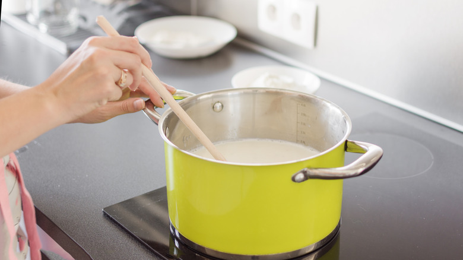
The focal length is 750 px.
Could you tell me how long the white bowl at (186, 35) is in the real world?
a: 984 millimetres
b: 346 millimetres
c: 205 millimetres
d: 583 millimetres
c

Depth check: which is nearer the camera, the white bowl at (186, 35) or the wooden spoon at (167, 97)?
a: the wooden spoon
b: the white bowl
a

